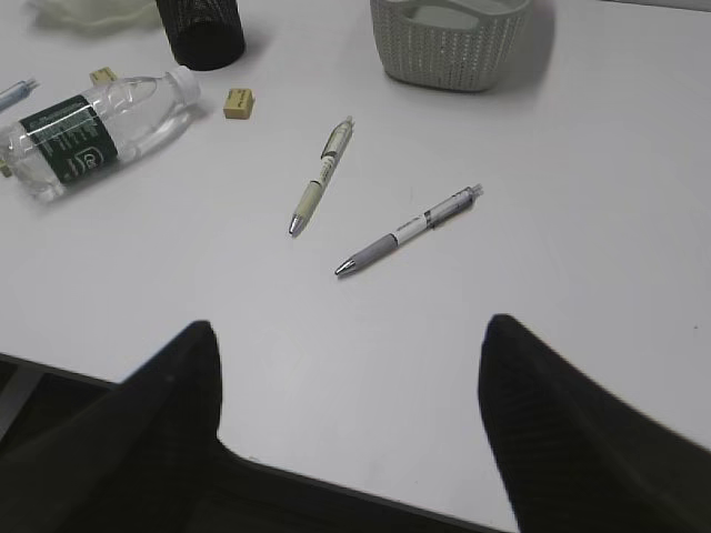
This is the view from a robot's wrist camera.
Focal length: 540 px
Width across the eraser at <240, 99>, please.
The eraser at <240, 99> measures 0.024 metres across.
How long would a straight line from the pen at <452, 205> to the basket at <452, 44> be?
From the pen at <452, 205> to the basket at <452, 44> it is 0.153 metres.
